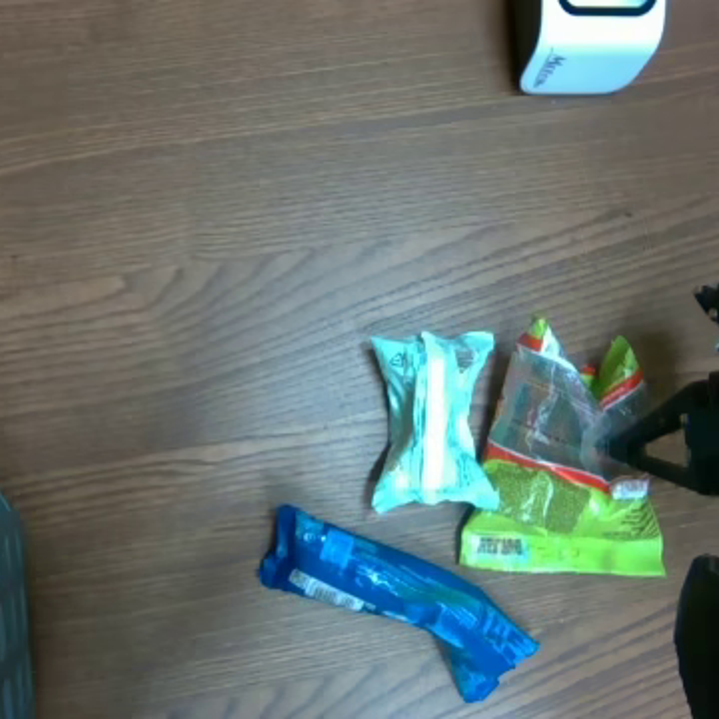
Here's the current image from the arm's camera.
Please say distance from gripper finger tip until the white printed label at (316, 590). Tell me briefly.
12.8 in in a straight line.
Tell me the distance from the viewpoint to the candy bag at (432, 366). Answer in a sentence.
Its depth is about 16.2 in.
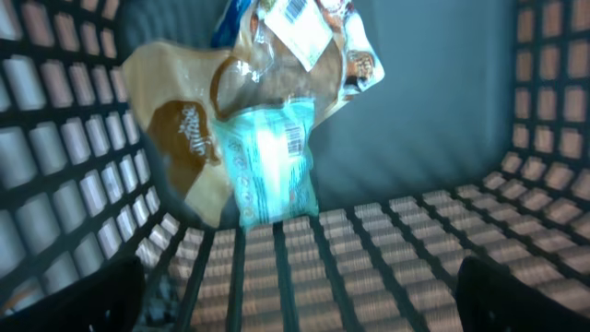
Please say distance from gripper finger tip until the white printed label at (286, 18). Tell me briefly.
7.9 in in a straight line.
